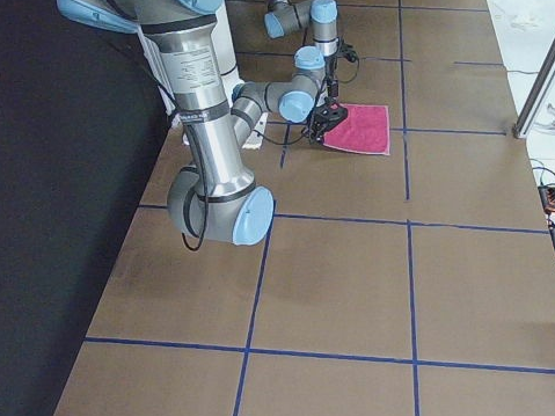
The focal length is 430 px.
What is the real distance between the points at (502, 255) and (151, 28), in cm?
99.0
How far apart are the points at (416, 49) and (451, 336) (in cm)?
121.2
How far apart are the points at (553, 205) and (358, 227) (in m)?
0.653
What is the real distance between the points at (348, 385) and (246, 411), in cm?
23.3
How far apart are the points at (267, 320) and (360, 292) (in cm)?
24.9
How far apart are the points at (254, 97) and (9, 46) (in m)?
0.497
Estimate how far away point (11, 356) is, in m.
0.923
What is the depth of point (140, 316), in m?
1.068
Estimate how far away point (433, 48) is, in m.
1.748
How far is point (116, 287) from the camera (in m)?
1.116
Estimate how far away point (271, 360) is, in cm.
100.6
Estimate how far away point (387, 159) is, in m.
1.378
